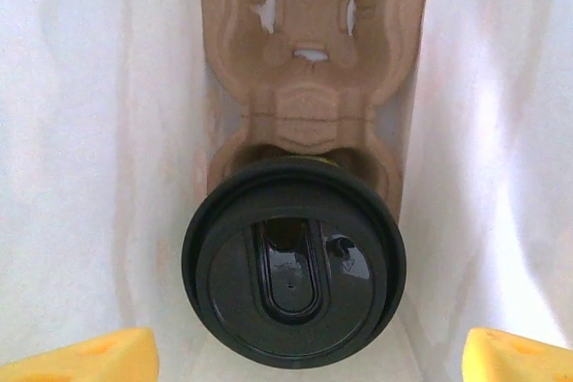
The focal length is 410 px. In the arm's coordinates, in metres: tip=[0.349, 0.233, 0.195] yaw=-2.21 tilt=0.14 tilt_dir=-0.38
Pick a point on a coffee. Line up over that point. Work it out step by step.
Coffee: pixel (293, 275)
Spot straight below the gripper: (315, 248)
Offset right in the image ≈ -0.008 m
Offset up in the image ≈ -0.011 m
Image right, in the arm's axes = (cos(yaw), sin(yaw)) = (cos(-2.21), sin(-2.21)) = (-0.597, -0.803)
Image up, in the arm's axes = (-sin(yaw), cos(yaw)) = (0.803, -0.597)
Move = offset right × image right + offset up × image up = -0.008 × (-0.597, -0.803) + (-0.011) × (0.803, -0.597) = (-0.004, 0.013) m
Goal = tip + move = (0.349, 0.233) + (-0.004, 0.013) = (0.345, 0.246) m
Distance to move = √((-0.004)² + 0.013²) = 0.014 m
Lined up before moving (within 0.02 m)? 0.014 < 0.02, so yes
